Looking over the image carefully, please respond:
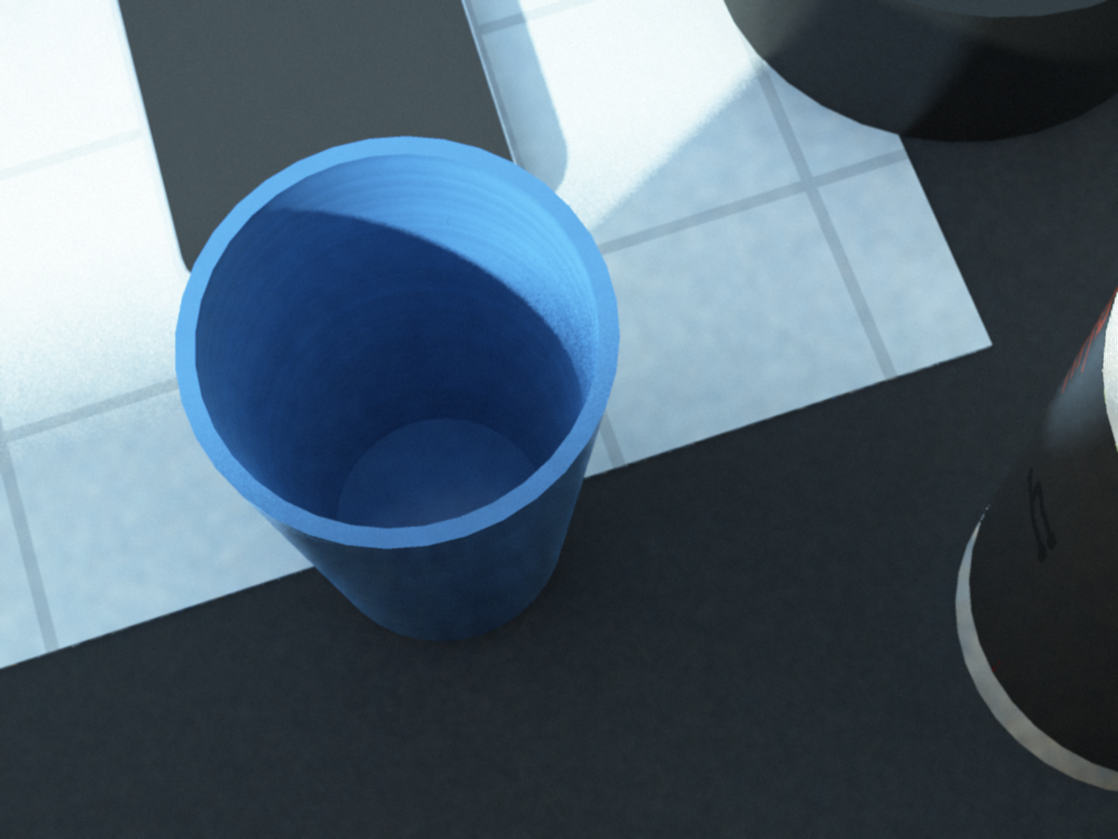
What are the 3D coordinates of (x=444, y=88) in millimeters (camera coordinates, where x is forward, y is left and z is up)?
(408, 23, 68)

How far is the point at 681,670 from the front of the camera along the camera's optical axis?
1.228 feet

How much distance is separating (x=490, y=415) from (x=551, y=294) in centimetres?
6.4

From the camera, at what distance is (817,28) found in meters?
0.391

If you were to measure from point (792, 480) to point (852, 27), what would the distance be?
0.088 m

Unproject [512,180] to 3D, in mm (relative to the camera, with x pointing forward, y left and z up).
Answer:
(304, 7, 37)

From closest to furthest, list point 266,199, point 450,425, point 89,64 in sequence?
1. point 266,199
2. point 450,425
3. point 89,64

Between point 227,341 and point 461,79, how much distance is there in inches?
4.61

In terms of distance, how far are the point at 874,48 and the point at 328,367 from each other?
0.124 m

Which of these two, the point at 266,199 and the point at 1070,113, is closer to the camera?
the point at 266,199

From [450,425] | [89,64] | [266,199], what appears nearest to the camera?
[266,199]

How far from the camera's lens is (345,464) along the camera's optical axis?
1.245 ft

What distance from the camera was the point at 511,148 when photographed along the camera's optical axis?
1.322 feet

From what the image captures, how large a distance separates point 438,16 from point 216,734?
0.154 meters

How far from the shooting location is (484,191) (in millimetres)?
311

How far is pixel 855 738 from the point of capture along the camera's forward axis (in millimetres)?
369

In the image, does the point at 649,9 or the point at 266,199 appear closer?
the point at 266,199

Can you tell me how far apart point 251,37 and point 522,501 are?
0.547ft

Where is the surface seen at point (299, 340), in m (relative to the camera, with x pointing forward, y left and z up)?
(0.338, 0.044, 0.013)

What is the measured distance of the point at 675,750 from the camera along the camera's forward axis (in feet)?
1.210

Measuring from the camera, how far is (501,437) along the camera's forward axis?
38.6 cm

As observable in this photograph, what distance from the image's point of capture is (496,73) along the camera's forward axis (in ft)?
1.372
